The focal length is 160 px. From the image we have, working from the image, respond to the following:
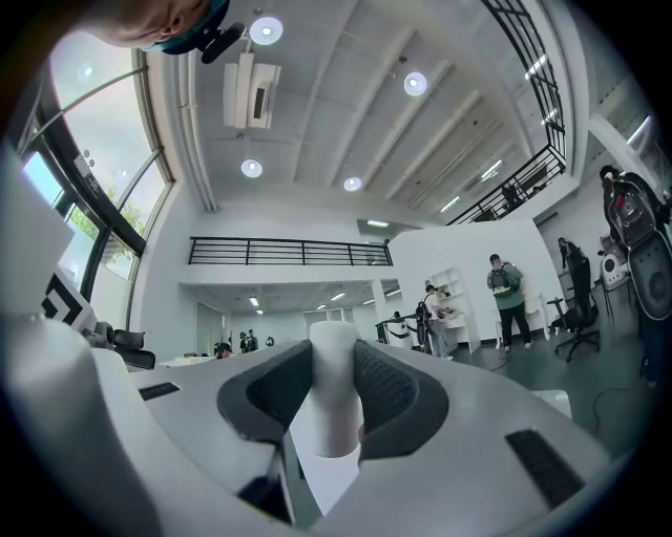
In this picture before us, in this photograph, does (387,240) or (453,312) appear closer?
(453,312)

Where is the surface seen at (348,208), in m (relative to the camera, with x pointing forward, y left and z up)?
(5.617, -0.428, 2.111)

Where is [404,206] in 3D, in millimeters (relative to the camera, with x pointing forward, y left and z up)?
(6833, -3200, 2789)

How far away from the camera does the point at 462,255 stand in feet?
9.867

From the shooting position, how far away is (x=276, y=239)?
4.086 metres

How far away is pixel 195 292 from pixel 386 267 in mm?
5890

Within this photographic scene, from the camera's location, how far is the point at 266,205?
451.1cm

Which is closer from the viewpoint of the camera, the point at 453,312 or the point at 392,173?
the point at 453,312

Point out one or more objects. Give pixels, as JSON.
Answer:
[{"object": "small white cylinder", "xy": [334, 391]}]

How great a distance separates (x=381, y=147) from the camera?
446.8 cm

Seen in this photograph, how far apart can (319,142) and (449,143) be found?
447.5 cm

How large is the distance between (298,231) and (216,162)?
3.399m

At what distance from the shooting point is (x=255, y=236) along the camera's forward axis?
4098mm

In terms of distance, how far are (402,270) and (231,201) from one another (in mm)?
5656

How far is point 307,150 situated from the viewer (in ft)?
13.914

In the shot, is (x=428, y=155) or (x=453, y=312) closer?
(x=453, y=312)

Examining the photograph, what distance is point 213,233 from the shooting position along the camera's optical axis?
3701 millimetres

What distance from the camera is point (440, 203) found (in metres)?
6.650
